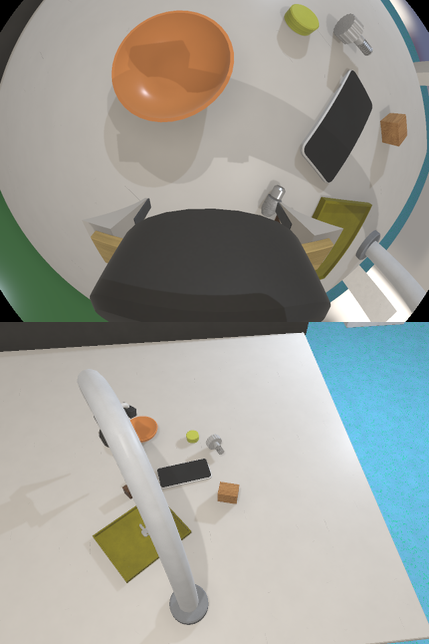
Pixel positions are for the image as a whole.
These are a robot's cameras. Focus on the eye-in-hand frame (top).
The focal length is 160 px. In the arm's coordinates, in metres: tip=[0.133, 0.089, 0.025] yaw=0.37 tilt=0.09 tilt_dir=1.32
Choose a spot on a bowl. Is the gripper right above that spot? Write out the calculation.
Bowl: pixel (172, 65)
Spot straight below the gripper: (211, 177)
Error right in the image ≈ -0.040 m
Error up in the image ≈ 0.112 m
Image right, in the arm's axes = (cos(yaw), sin(yaw)) = (cos(0.37), sin(0.37)) = (0.932, 0.362)
Image up, in the arm's axes = (-sin(yaw), cos(yaw)) = (-0.362, 0.932)
Move = error right × image right + error up × image up = -0.040 × (0.932, 0.362) + 0.112 × (-0.362, 0.932) = (-0.078, 0.090) m
New position = tip + move = (0.133, 0.089) + (-0.078, 0.090) = (0.055, 0.179) m
Length of the move = √((-0.078)² + 0.090²) = 0.119 m
Lined up (within 0.02 m)? 0.119 ≥ 0.02, so no
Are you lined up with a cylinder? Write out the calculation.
Cylinder: pixel (301, 19)
Spot straight below the gripper: (211, 177)
Error right in the image ≈ 0.092 m
Error up in the image ≈ 0.184 m
Image right, in the arm's axes = (cos(yaw), sin(yaw)) = (cos(0.37), sin(0.37)) = (0.932, 0.362)
Image up, in the arm's axes = (-sin(yaw), cos(yaw)) = (-0.362, 0.932)
Move = error right × image right + error up × image up = 0.092 × (0.932, 0.362) + 0.184 × (-0.362, 0.932) = (0.019, 0.205) m
New position = tip + move = (0.133, 0.089) + (0.019, 0.205) = (0.152, 0.294) m
Length of the move = √(0.019² + 0.205²) = 0.206 m
Lined up (within 0.02 m)? 0.206 ≥ 0.02, so no
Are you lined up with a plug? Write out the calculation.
Plug: pixel (272, 201)
Spot straight below the gripper: (211, 177)
Error right in the image ≈ 0.065 m
Error up in the image ≈ -0.021 m
Image right, in the arm's axes = (cos(yaw), sin(yaw)) = (cos(0.37), sin(0.37)) = (0.932, 0.362)
Image up, in the arm's axes = (-sin(yaw), cos(yaw)) = (-0.362, 0.932)
Move = error right × image right + error up × image up = 0.065 × (0.932, 0.362) + (-0.021) × (-0.362, 0.932) = (0.068, 0.004) m
New position = tip + move = (0.133, 0.089) + (0.068, 0.004) = (0.201, 0.093) m
Length of the move = √(0.068² + 0.004²) = 0.068 m
Lined up (within 0.02 m)? 0.068 ≥ 0.02, so no
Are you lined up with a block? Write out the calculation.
Block: pixel (385, 128)
Spot straight below the gripper: (211, 177)
Error right in the image ≈ 0.293 m
Error up in the image ≈ 0.083 m
Image right, in the arm's axes = (cos(yaw), sin(yaw)) = (cos(0.37), sin(0.37)) = (0.932, 0.362)
Image up, in the arm's axes = (-sin(yaw), cos(yaw)) = (-0.362, 0.932)
Move = error right × image right + error up × image up = 0.293 × (0.932, 0.362) + 0.083 × (-0.362, 0.932) = (0.243, 0.183) m
New position = tip + move = (0.133, 0.089) + (0.243, 0.183) = (0.376, 0.272) m
Length of the move = √(0.243² + 0.183²) = 0.304 m
Lined up (within 0.02 m)? 0.304 ≥ 0.02, so no
